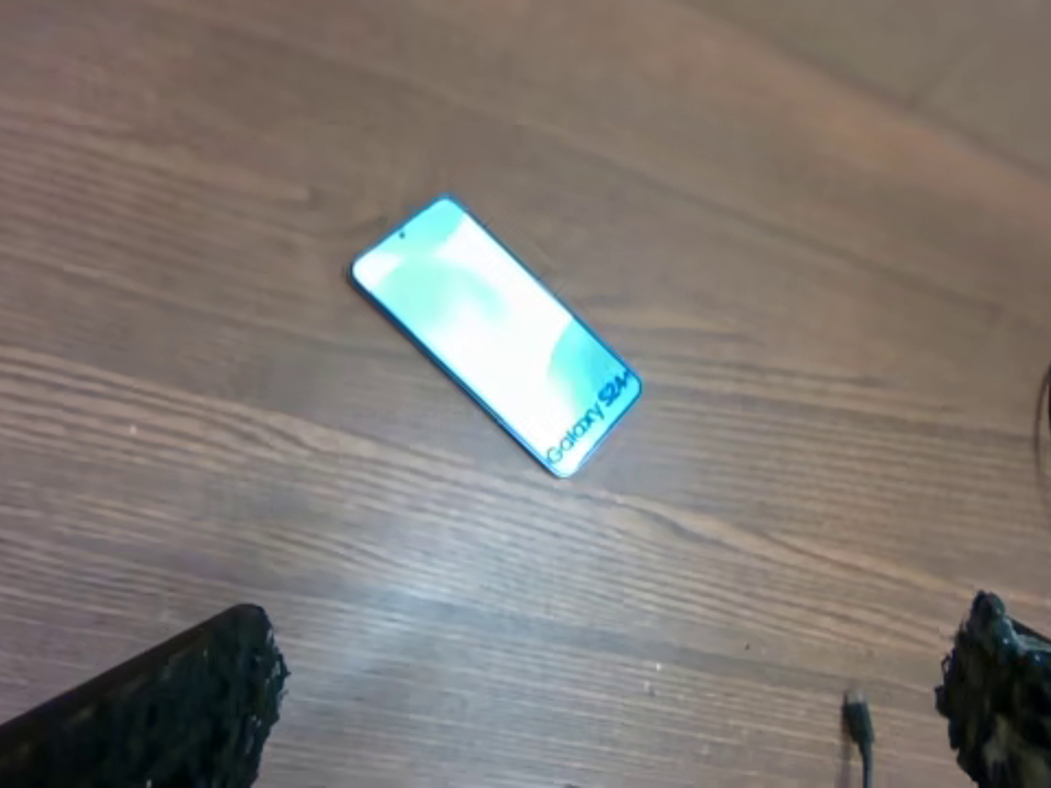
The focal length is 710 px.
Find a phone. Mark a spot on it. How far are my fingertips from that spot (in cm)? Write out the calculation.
Where the fingertips would meet: at (619, 646), depth ~ 9.5 cm
Phone: at (456, 292), depth ~ 38.0 cm
Ahead = object depth - fingertip depth = 38.0 - 9.5 = 28.5 cm
Right of the fingertips ~ -9.0 cm
Down from the fingertips ~ -8.9 cm
Straight-line distance = sqrt(ahead**2 + right**2 + down**2) = sqrt(28.5**2 + (-9.0)**2 + (-8.9)**2) = 31.2 cm
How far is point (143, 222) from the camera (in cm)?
34.0
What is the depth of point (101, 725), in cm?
6.4
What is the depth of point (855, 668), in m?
0.41
